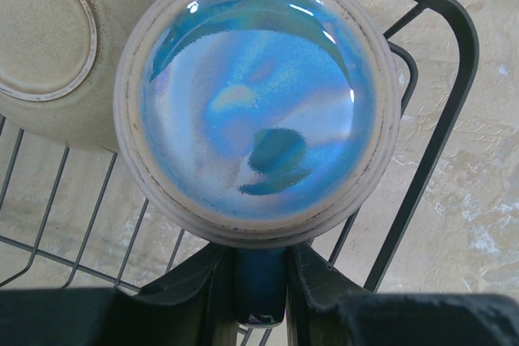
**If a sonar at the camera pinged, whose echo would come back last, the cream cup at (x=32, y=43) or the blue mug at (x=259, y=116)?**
the cream cup

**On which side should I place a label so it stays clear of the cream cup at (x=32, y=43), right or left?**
right

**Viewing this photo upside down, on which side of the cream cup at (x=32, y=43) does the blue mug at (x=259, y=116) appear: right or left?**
left

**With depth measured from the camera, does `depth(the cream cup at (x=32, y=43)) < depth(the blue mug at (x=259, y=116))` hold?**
no

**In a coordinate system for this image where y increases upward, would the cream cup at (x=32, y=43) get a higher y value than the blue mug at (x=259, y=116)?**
yes

